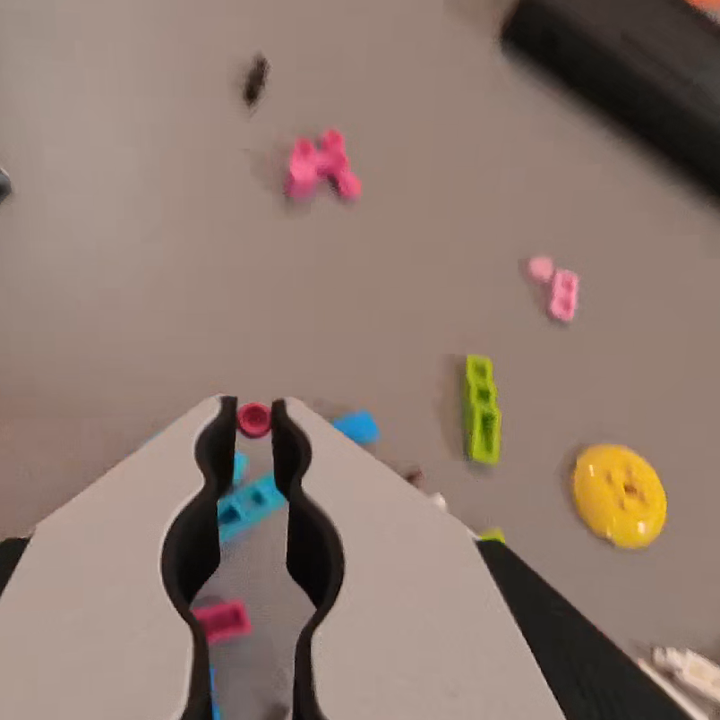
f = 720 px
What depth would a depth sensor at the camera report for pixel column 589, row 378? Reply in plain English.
In this image, the depth of pixel column 589, row 378 is roughly 249 millimetres.
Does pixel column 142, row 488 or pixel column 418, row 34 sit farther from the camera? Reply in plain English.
Of the pair pixel column 142, row 488 and pixel column 418, row 34, the one farther out is pixel column 418, row 34.
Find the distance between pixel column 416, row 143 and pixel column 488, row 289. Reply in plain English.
Pixel column 416, row 143 and pixel column 488, row 289 are 60 millimetres apart.
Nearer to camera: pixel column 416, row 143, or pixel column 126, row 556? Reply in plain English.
Checking pixel column 416, row 143 against pixel column 126, row 556, the one with less depth is pixel column 126, row 556.
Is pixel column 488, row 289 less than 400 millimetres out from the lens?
yes
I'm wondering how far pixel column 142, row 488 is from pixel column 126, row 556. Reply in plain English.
Between pixel column 126, row 556 and pixel column 142, row 488, the distance is 16 millimetres.
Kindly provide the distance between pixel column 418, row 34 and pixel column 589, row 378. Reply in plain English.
Straight-line distance, pixel column 418, row 34 to pixel column 589, row 378: 146 millimetres.
